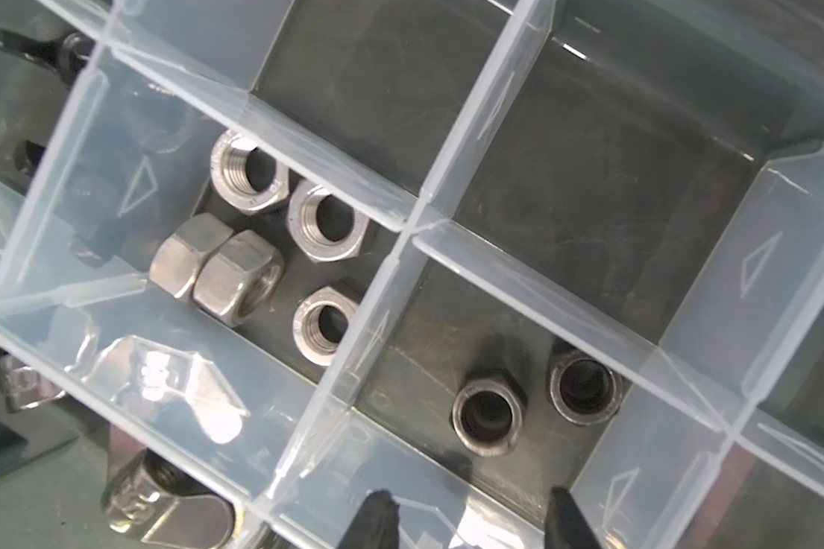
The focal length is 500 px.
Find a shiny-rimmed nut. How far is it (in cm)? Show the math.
Position in the image: (327, 308)
Endpoints: (303, 354), (339, 286)
Size in the image = √((339 - 303)² + (354 - 286)²) = 77 px
Physical size ≈ 2.2 cm
Depth = focal length × physical size / size in the image = 500 × 2.2 / 77 = 14.3 cm
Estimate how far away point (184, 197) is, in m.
0.15
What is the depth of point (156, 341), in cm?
13.5
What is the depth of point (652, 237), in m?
0.15
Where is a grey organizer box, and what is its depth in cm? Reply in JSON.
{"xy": [272, 436], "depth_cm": 12.8}
